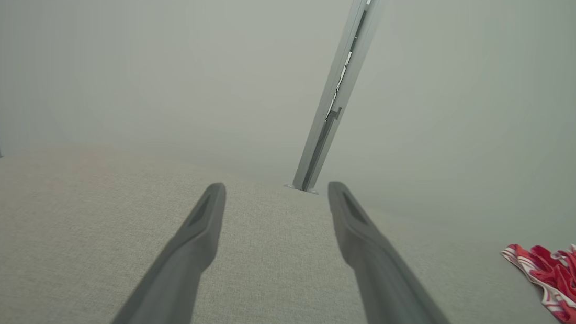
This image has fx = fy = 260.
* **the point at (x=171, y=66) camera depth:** 0.604 m
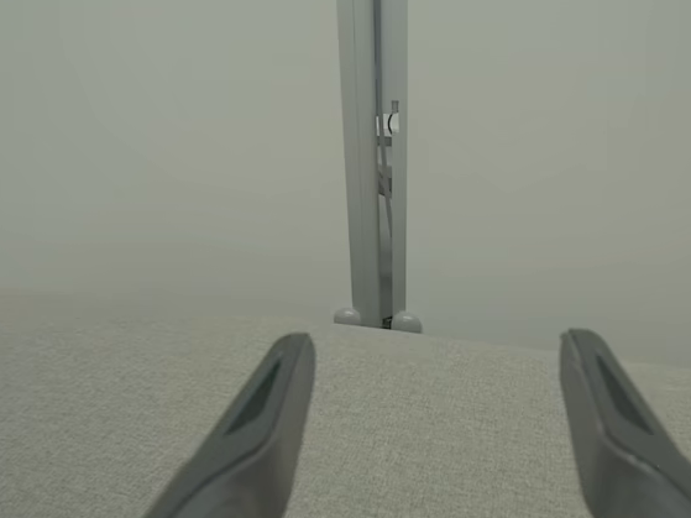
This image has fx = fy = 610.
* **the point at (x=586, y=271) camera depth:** 0.623 m
